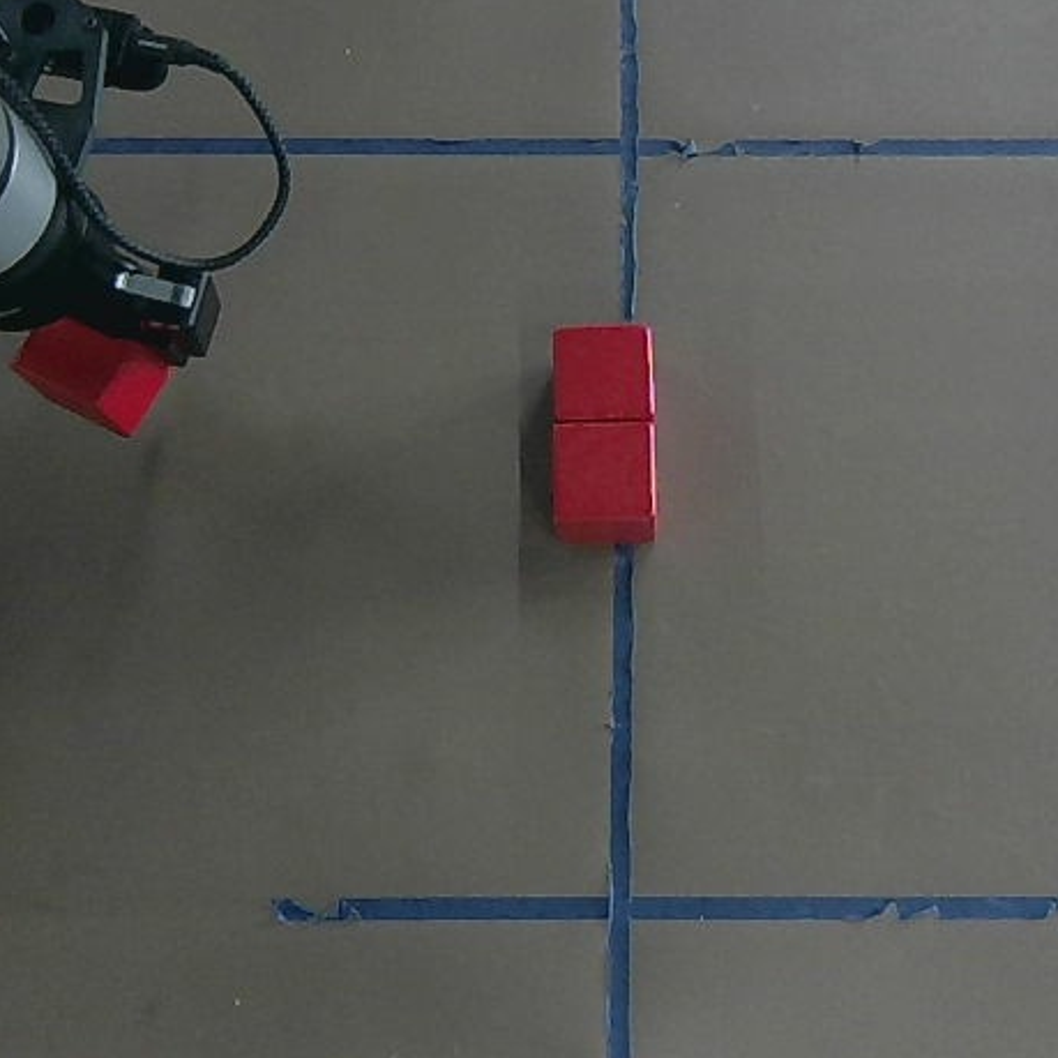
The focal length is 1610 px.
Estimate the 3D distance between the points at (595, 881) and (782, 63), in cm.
45.5
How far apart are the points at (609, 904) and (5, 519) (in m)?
0.360
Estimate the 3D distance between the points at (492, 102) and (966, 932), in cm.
49.9
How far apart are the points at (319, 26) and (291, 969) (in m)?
0.506
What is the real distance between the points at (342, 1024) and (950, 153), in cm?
54.2
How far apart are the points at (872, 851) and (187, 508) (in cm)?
38.1
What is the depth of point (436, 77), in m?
0.910
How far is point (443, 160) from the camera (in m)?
0.893
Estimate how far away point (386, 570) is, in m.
0.815
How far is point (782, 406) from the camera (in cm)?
84.7
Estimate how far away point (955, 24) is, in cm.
93.0
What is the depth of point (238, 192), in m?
0.888
